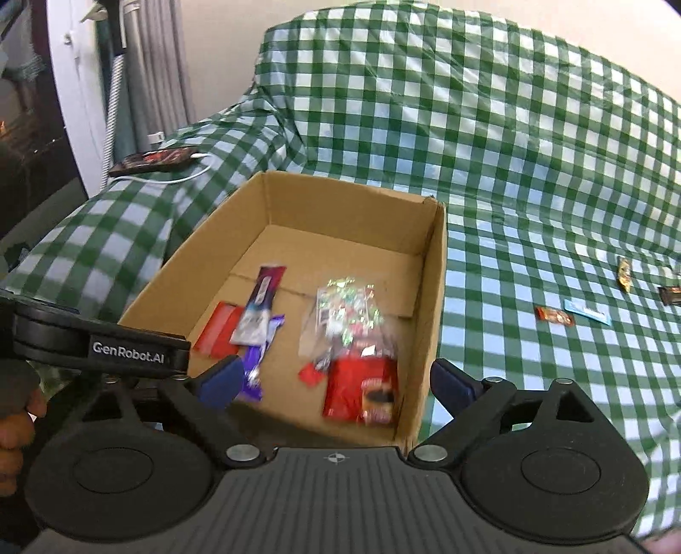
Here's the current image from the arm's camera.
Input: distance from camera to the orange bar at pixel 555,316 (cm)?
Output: It's about 42.2 cm away.
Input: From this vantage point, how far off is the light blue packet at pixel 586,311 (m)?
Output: Estimated at 0.427 m.
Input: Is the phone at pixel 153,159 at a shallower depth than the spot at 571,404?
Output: no
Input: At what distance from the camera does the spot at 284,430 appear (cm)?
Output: Maybe 21.6 cm.
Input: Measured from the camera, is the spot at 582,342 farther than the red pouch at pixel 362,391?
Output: yes
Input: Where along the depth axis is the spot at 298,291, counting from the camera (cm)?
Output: The depth is 42.9 cm.
